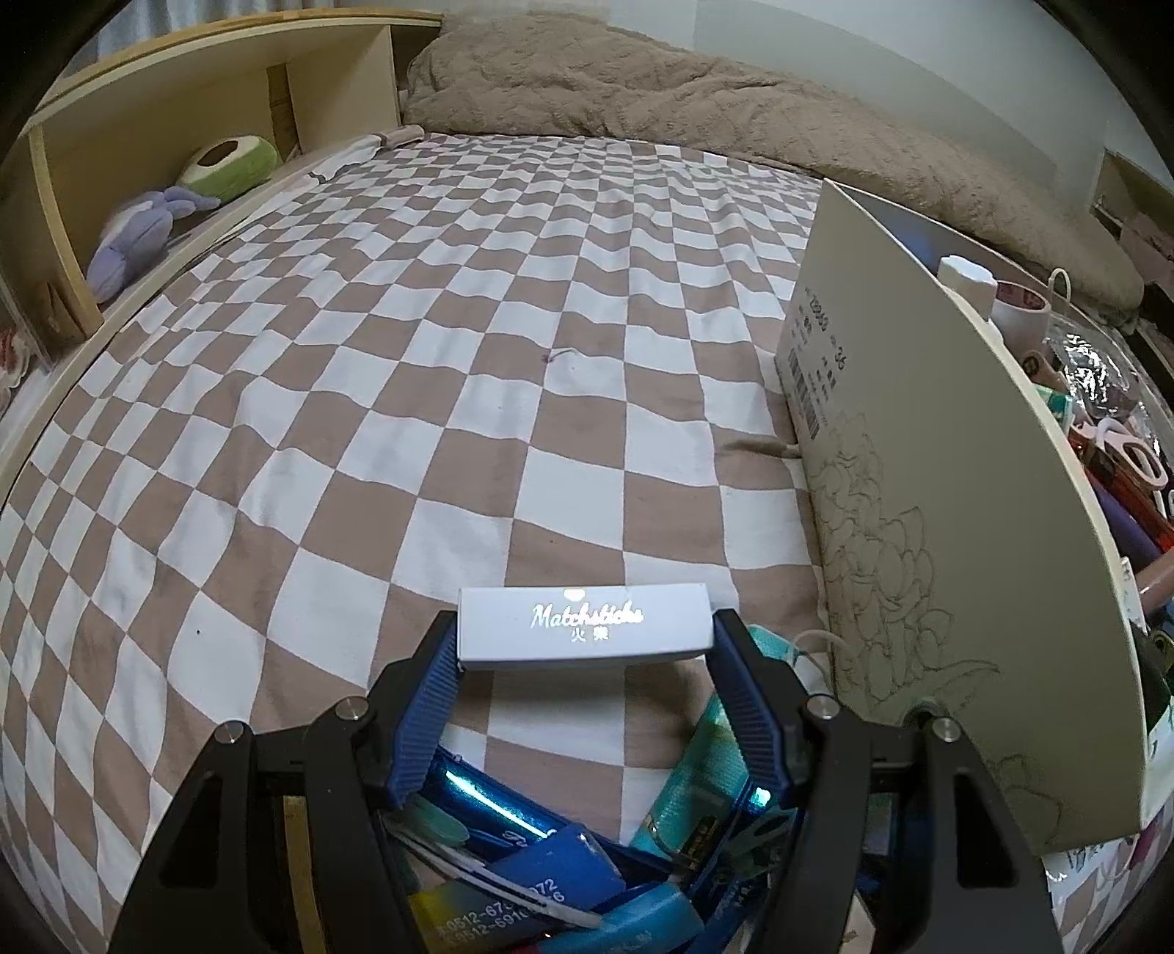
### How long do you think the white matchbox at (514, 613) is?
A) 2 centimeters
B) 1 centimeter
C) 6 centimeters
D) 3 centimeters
C

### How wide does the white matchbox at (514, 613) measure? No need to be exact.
2 centimeters

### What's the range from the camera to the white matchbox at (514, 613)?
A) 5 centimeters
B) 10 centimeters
B

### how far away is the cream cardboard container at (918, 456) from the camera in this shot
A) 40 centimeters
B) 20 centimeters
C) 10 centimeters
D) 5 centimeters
C

